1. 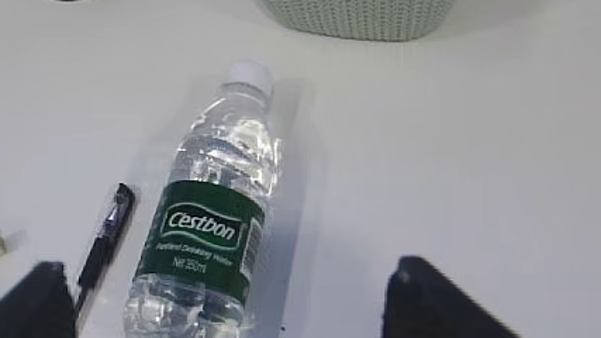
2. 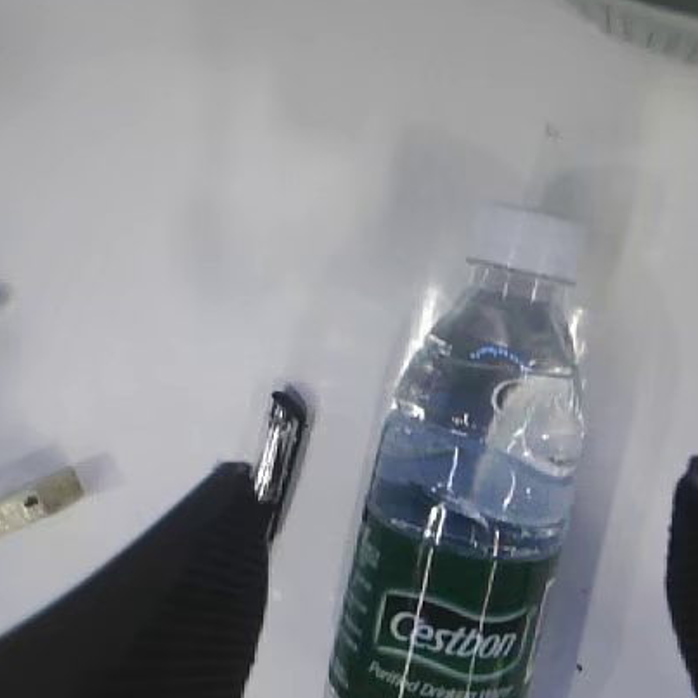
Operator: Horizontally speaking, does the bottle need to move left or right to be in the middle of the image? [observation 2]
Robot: left
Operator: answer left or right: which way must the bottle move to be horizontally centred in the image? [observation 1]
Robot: right
